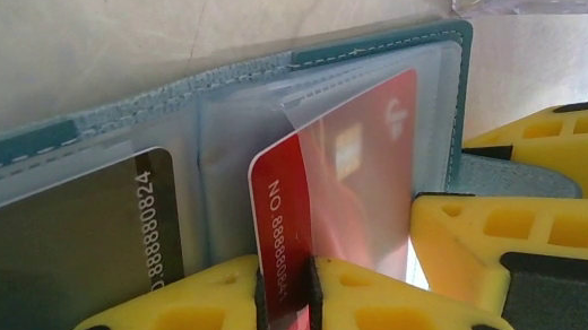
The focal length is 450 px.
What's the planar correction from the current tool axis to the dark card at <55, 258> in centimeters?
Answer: 3.4 cm to the left, 2.6 cm up
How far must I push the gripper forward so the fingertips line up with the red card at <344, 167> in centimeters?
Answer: 1.1 cm
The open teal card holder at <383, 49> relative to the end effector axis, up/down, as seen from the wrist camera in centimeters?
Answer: 4.0 cm up
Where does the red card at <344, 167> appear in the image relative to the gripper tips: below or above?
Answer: Above
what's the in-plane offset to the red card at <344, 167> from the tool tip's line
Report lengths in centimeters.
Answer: 1.1 cm to the right, 2.1 cm up
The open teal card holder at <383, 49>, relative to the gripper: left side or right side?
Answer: Right
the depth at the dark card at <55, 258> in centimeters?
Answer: 6.4 cm
